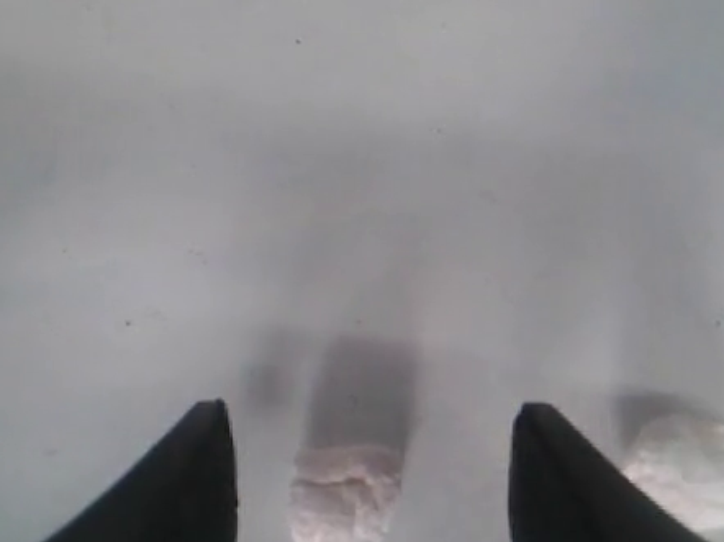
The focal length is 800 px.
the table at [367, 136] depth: 172 mm
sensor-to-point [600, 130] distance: 175 mm
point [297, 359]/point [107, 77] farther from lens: point [107, 77]
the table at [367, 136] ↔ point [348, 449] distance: 67 mm
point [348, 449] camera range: 144 mm
